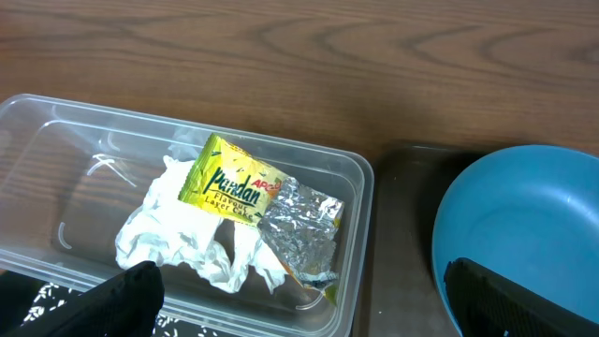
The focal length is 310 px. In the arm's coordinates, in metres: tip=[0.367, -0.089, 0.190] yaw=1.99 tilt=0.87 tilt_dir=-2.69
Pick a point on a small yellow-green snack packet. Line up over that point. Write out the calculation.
Small yellow-green snack packet: at (231, 186)
Where the gripper would land: (307, 293)
Error right in the image ≈ -0.059 m
Error up in the image ≈ 0.077 m
Image right, in the arm's axes = (cos(yaw), sin(yaw)) = (cos(1.99), sin(1.99)) = (-0.407, 0.913)
Image up, in the arm's axes = (-sin(yaw), cos(yaw)) = (-0.913, -0.407)
Move = error right · image right + error up · image up = -0.059 · (-0.407, 0.913) + 0.077 · (-0.913, -0.407) = (-0.046, -0.085) m
Goal = tip + move = (0.367, -0.089) + (-0.046, -0.085) = (0.321, -0.174) m
Distance to move = √((-0.046)² + (-0.085)²) = 0.097 m
Lined up before moving (within 0.02 m)? 0.097 ≥ 0.02, so no
